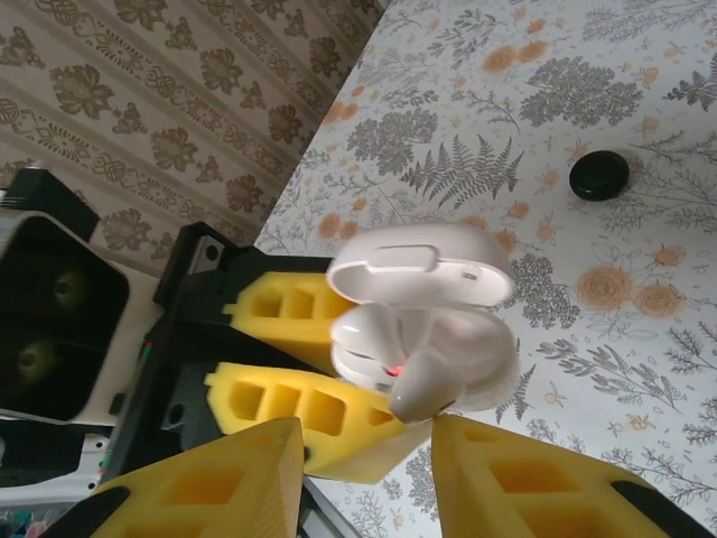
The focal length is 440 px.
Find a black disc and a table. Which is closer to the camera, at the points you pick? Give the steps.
Black disc: pixel (599, 177), depth ≈ 39.4 cm
Table: pixel (627, 67), depth ≈ 43.6 cm
Depths: 39.4 < 43.6
Closer to the camera: black disc
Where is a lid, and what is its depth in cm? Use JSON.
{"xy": [420, 263], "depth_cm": 9.6}
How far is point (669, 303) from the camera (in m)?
0.341
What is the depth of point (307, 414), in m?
0.117
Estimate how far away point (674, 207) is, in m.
0.364
